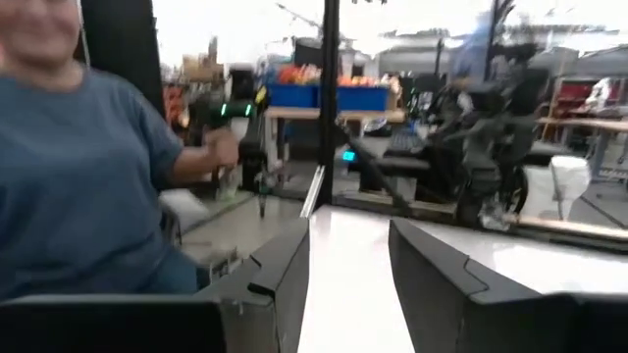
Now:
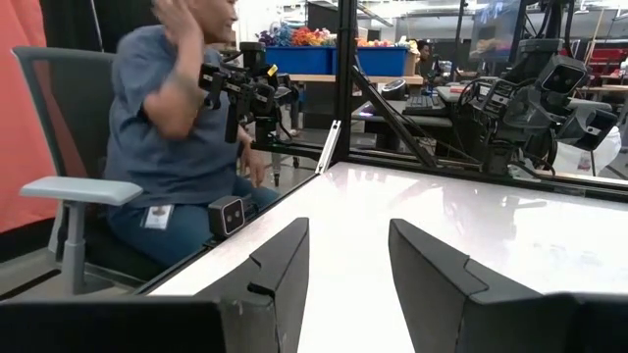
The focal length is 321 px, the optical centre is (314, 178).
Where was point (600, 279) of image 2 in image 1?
hidden
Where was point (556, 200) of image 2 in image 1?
[523, 246]
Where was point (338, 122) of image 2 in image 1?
[321, 167]
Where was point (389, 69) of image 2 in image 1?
[371, 105]
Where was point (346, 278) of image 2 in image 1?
[327, 335]
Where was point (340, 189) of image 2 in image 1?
[324, 233]
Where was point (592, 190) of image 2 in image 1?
[555, 237]
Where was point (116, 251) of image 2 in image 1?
hidden
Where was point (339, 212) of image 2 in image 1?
[321, 262]
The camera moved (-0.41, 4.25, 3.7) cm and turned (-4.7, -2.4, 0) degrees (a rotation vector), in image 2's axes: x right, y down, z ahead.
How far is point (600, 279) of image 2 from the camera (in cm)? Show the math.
In image 1: hidden, so can't triangulate
Depth by eye ≈ 34.8 cm
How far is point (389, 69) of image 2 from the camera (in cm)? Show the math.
In image 1: (371, 105)
Lens distortion: small
Without the rotation = (371, 105) rotated by (4.7, 2.4, 0) degrees = (386, 76)
Shift in y = 76 − 69 = 7 px, too small to triangulate
Depth by eye ≈ 208.2 cm
